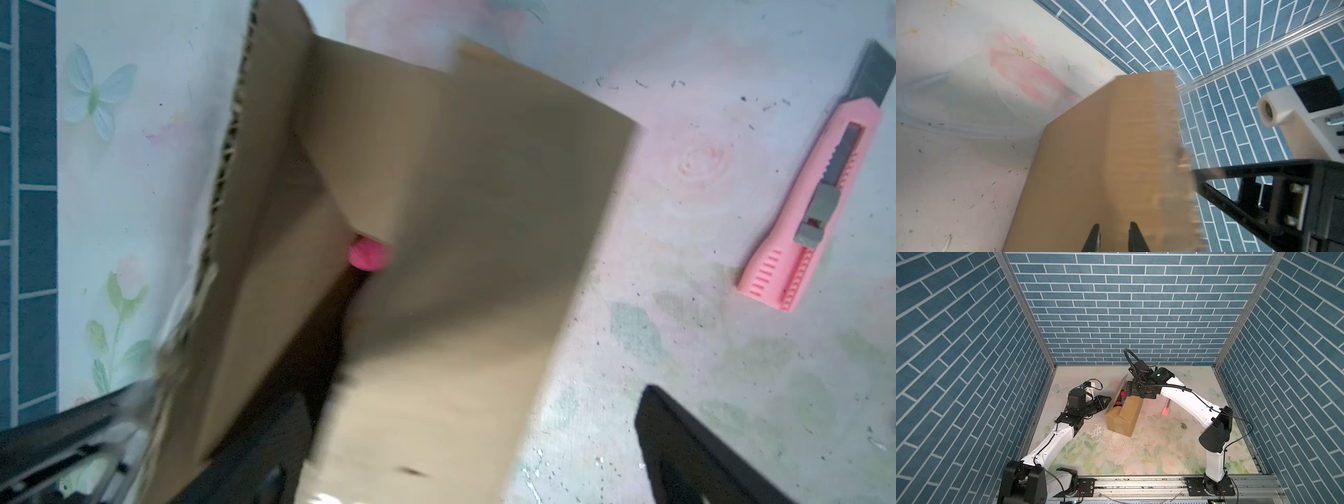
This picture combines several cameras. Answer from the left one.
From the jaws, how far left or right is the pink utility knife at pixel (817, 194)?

23.8 centimetres right

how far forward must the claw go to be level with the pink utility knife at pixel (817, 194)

approx. 15.1 centimetres

